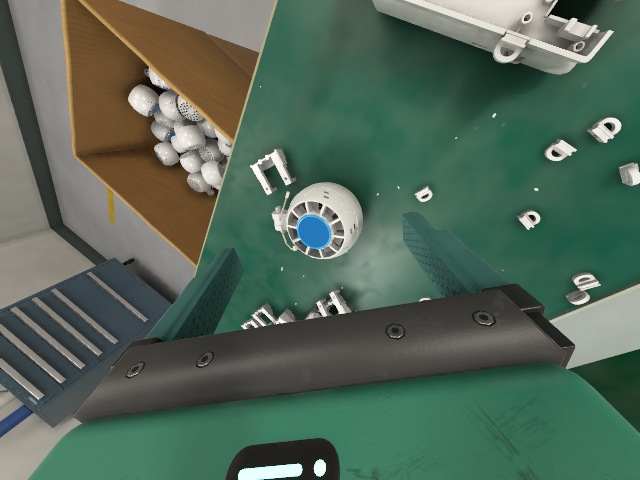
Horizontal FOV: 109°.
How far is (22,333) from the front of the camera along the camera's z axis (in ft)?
4.59

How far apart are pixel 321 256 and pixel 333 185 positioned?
0.207ft

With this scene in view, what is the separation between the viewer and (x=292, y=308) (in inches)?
13.15

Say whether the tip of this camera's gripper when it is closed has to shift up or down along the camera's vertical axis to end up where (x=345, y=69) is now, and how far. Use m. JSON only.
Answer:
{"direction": "up", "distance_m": 0.135}

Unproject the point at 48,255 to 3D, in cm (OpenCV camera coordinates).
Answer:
(-250.9, 14.3, 211.1)

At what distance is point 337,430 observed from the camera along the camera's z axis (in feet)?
0.13

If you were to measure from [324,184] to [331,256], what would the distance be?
63 mm

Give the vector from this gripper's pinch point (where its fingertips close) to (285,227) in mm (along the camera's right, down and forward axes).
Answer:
(-33, -15, 77)

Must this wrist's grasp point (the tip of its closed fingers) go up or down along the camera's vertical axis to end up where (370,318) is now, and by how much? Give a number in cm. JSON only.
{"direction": "down", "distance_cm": 1.8}

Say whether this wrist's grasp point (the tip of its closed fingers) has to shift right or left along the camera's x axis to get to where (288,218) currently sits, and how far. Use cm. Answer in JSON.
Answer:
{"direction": "left", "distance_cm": 2.6}

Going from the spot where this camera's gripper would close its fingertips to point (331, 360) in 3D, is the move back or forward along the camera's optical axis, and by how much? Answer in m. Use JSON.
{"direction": "back", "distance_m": 0.100}

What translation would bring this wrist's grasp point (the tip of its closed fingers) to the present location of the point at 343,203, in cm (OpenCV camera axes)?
(2.0, -3.2, 3.2)

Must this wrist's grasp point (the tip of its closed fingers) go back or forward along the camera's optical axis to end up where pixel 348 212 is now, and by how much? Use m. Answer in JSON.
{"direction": "forward", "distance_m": 0.033}

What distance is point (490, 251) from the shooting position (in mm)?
196

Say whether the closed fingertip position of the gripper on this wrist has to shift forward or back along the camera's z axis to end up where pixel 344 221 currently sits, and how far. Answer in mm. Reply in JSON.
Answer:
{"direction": "forward", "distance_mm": 30}

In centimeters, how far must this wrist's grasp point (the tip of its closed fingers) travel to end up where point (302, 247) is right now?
6.5

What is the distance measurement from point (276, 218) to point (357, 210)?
0.268 ft

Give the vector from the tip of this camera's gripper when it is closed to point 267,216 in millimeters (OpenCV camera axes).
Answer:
(-62, -31, 121)

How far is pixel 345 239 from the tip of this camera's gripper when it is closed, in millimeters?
42

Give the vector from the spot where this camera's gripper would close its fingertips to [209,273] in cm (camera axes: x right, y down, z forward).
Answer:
(-6.0, 1.6, -2.5)
